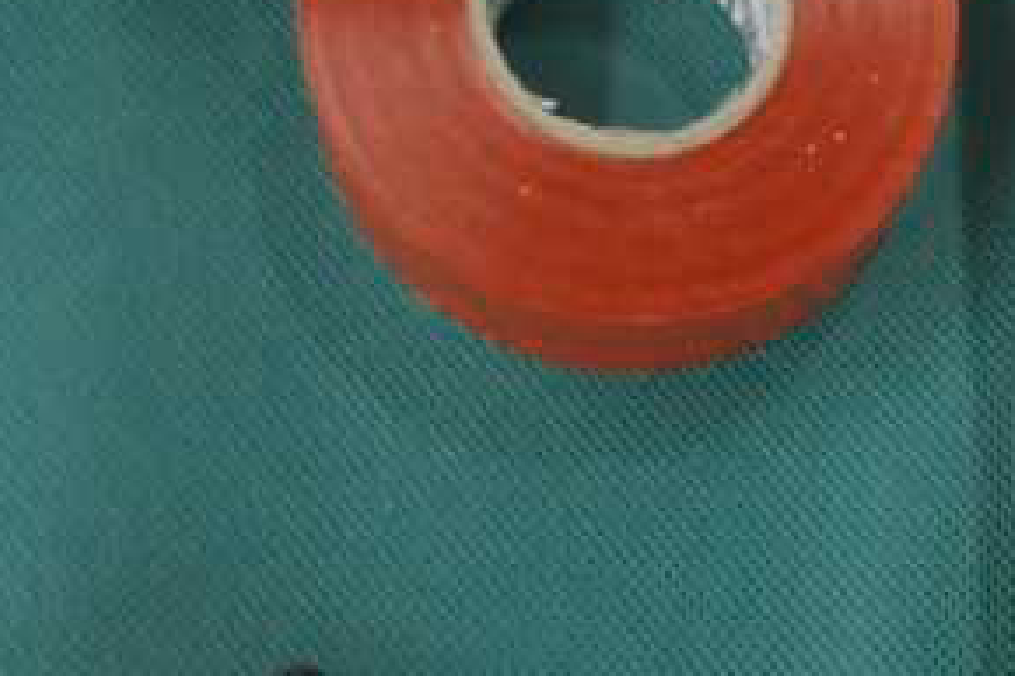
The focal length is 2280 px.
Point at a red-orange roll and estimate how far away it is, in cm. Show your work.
Location: (596, 250)
Edge pixels: (309, 75), (953, 75)
Size in pixels = 953 - 309 = 644 px
Physical size ≈ 7.1 cm
Distance from the camera = focal length * physical size / size in pixels = 2280 * 7.1 / 644 = 25.1 cm
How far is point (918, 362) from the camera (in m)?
0.267
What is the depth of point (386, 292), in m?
0.264
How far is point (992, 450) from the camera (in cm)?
26.6
